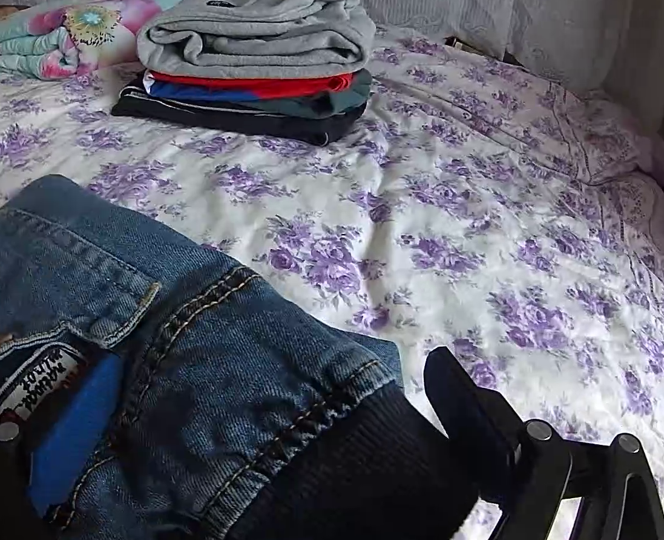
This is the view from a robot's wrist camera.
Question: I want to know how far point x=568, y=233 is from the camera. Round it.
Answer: Point x=568, y=233 is at a depth of 14in.

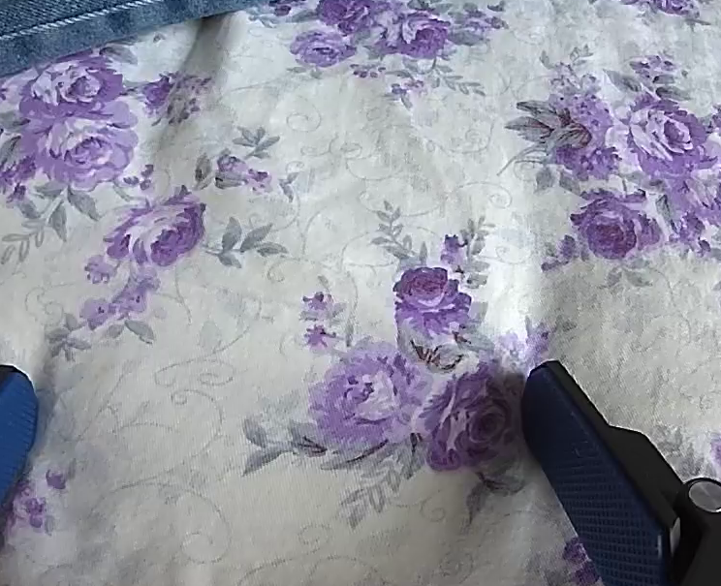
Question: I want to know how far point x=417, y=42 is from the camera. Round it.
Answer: Point x=417, y=42 is at a depth of 6in.

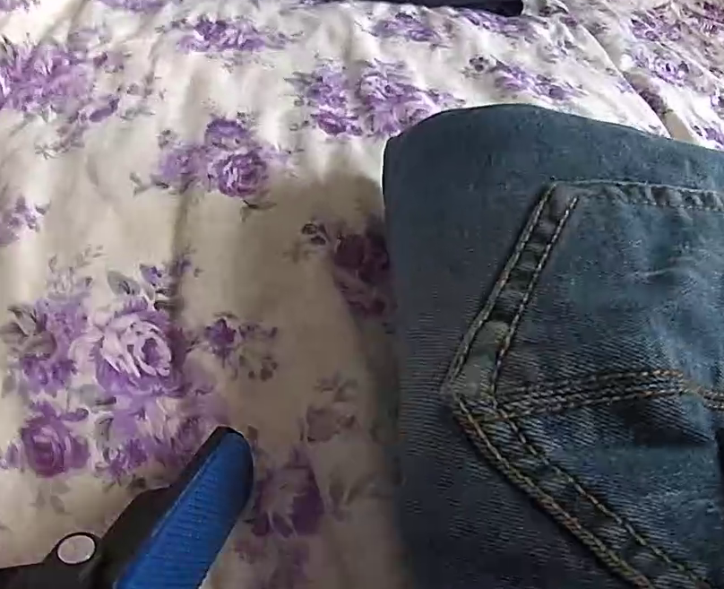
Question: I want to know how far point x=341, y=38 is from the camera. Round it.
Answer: Point x=341, y=38 is at a depth of 10in.

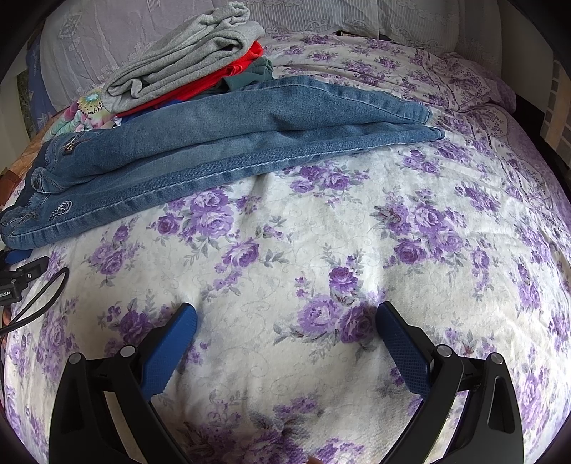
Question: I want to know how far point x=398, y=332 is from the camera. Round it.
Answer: Point x=398, y=332 is at a depth of 3in.

